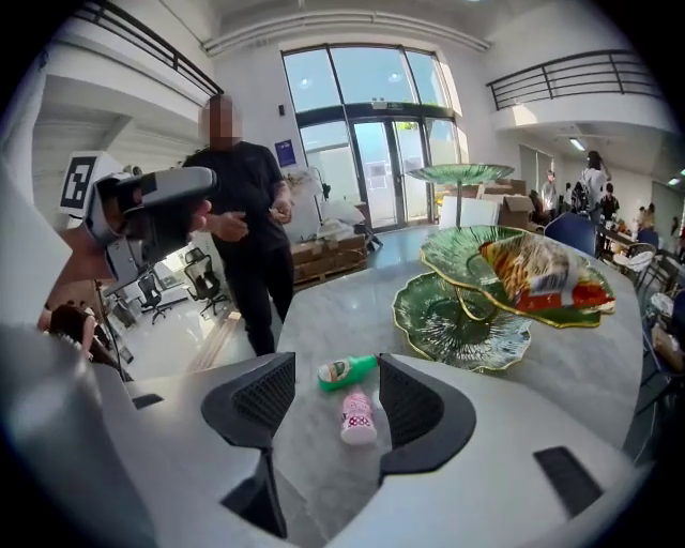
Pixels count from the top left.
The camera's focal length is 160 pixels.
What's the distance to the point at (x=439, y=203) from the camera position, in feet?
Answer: 9.6 ft
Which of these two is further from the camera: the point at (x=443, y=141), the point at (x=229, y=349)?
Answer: The point at (x=443, y=141)
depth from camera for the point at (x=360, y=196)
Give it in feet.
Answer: 9.4 ft
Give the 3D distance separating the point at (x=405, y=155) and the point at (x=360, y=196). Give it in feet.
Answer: 4.1 ft
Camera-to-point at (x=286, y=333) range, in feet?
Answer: 1.1 ft
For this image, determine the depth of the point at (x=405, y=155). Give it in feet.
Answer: 8.5 ft
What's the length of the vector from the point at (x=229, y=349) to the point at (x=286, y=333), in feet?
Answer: 5.1 ft
